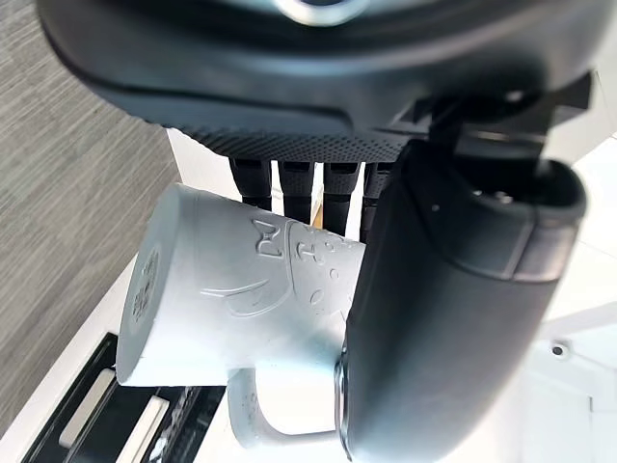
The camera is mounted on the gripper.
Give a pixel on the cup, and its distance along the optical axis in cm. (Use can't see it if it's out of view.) column 223, row 300, 8 centimeters
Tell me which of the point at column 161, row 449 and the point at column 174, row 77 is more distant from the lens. the point at column 161, row 449
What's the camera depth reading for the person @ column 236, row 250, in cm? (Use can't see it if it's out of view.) can't see it
